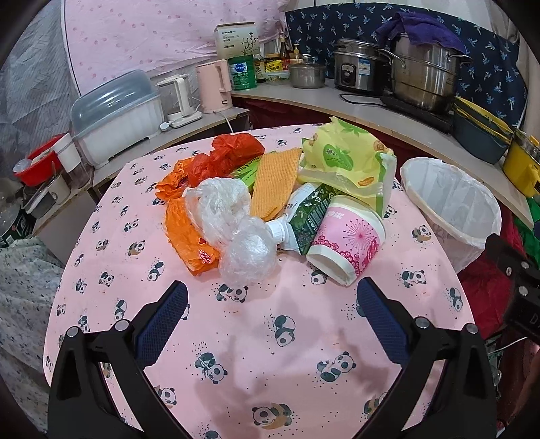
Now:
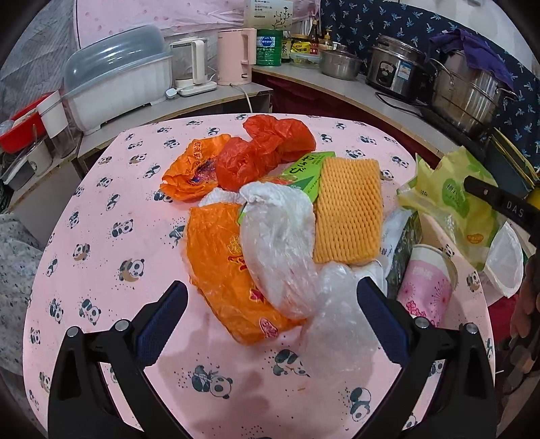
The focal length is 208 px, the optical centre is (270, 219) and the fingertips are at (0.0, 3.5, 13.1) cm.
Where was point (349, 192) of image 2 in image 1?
[274, 174]
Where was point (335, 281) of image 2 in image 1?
[246, 224]
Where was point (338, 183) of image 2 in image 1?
[267, 170]
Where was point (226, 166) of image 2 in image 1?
[193, 173]
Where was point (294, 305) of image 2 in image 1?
[223, 244]
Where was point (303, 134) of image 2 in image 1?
[250, 143]
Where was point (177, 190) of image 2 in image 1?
[166, 194]
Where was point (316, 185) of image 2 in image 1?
[253, 175]
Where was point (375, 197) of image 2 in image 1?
[290, 173]
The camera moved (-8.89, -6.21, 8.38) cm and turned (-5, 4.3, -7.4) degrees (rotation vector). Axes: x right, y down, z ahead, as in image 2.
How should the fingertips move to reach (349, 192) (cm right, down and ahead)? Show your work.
Same point in image 1: (274, 174)
Lens distortion: small
With the camera's turn undone = (274, 174) rotated by (5, -4.3, 7.4) degrees = (265, 155)
Shift in x = 265 - 349 = -84 px
Pixels from centre = 265 - 270 = -5 px
Depth = (focal length · move right - pixels from centre · move ahead) / shift = (208 · (-8.89) - (-5) · 8.38) / (-84) = (-1849.12 - (-41.9)) / (-84) = -1807.22 / (-84) = 21.5 cm
Right of the camera ≈ 8.6 cm
Down from the camera ≈ -2.9 cm
From the fingertips = (right, down, depth) - fingertips = (8.6, -2.9, 21.5) - (0.0, 3.5, 13.1) = (8.6, -6.4, 8.4) cm
Would the fingertips close on that exact spot? no
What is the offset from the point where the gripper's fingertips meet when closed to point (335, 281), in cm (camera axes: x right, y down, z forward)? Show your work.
Same point in image 1: (246, 224)
Lens distortion: small
With the camera's turn undone = (246, 224) rotated by (5, -4.3, 7.4) degrees = (231, 202)
Shift in x = 231 - 335 = -104 px
Pixels from centre = 231 - 270 = -39 px
Depth = (focal length · move right - pixels from centre · move ahead) / shift = (208 · (-8.89) - (-39) · 8.38) / (-104) = (-1849.12 - (-326.82)) / (-104) = -1522.3 / (-104) = 14.6 cm
Right of the camera ≈ 4.8 cm
Down from the camera ≈ 4.6 cm
From the fingertips = (right, down, depth) - fingertips = (4.8, 4.6, 14.6) - (0.0, 3.5, 13.1) = (4.8, 1.1, 1.5) cm
Would the fingertips close on that exact spot? maybe
